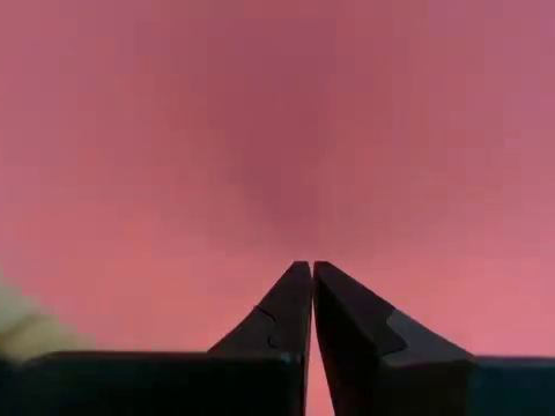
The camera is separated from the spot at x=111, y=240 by 0.121 m.
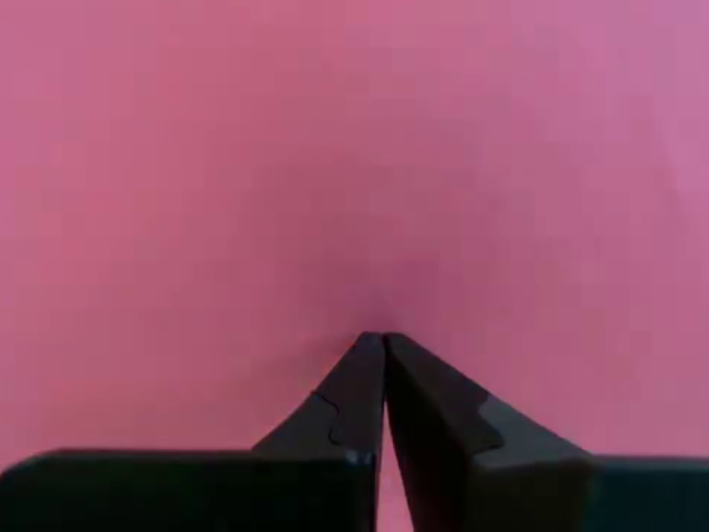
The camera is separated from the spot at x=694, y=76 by 0.087 m.
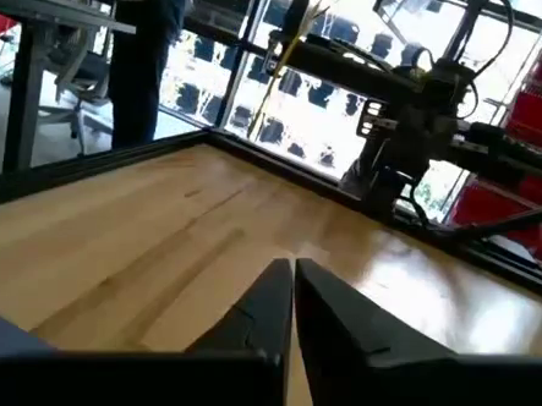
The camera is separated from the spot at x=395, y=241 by 0.613 m.
